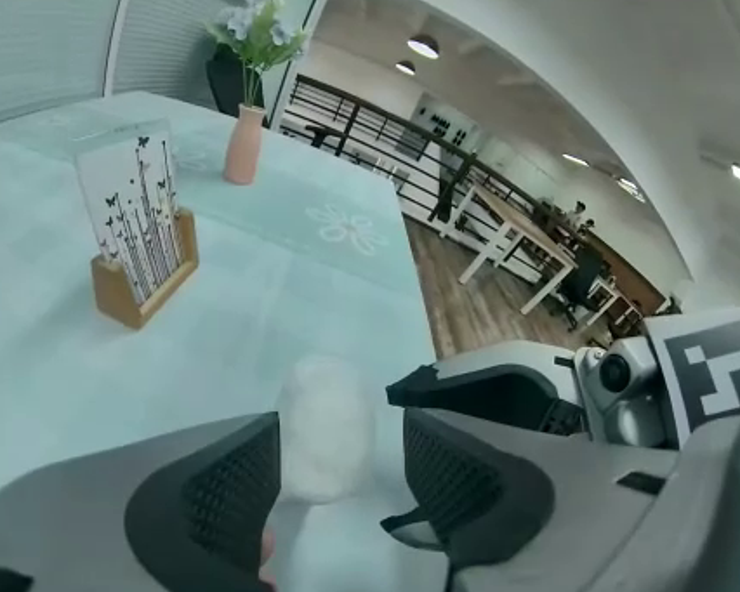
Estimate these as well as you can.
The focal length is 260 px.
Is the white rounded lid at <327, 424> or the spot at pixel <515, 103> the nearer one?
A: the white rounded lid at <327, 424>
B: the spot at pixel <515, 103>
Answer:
A
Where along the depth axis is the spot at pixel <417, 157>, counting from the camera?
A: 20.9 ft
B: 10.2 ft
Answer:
B
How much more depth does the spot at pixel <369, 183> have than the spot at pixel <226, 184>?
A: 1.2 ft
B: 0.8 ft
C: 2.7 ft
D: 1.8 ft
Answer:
A
